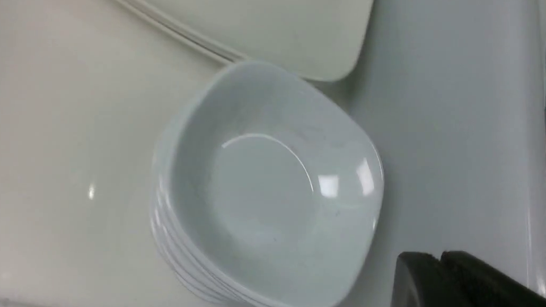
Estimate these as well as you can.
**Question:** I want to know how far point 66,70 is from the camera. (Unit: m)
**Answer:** 0.297 meters

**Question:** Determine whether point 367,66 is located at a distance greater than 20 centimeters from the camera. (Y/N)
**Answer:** Y

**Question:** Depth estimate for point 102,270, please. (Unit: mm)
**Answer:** 281 millimeters

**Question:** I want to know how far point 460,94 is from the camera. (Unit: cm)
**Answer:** 28.4 centimeters

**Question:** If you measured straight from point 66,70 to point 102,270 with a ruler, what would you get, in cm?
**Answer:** 12.6 centimeters

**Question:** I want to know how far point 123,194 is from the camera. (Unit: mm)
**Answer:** 296 millimeters

